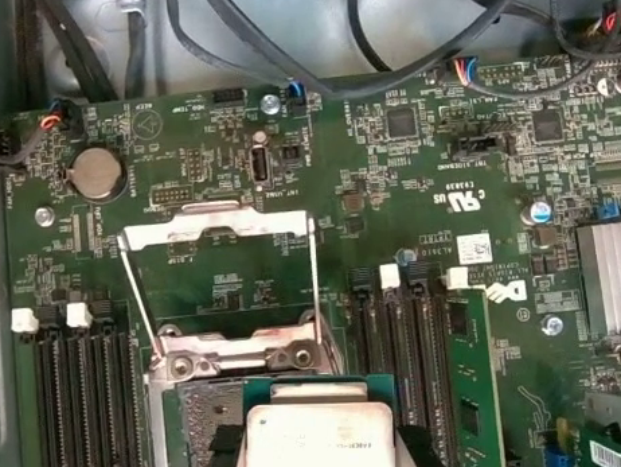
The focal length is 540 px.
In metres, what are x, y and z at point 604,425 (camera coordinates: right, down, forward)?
(0.096, 0.063, 0.175)

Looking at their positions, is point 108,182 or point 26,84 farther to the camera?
point 26,84

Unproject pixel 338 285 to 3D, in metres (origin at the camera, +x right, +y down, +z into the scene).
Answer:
(0.011, 0.021, 0.210)

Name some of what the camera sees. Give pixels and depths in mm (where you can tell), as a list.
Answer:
- cpu cover (218,224)
- thin wire lever (143,310)
- green motherboard (402,186): 214 mm

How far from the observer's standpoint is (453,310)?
195 millimetres

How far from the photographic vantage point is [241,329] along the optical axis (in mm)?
207

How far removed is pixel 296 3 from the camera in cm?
23.2

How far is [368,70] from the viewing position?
0.230 m

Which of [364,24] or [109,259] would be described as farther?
[364,24]

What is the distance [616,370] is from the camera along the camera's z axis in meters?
0.209

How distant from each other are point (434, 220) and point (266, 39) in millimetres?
95

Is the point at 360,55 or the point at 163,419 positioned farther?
the point at 360,55

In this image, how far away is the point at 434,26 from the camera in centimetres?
23.4

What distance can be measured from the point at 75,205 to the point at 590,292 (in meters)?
0.204

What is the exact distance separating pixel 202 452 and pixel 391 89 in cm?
16.0

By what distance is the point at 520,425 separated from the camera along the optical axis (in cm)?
20.7

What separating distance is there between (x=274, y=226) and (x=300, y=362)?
5.2 cm

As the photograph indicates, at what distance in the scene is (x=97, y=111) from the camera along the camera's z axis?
21.4 centimetres
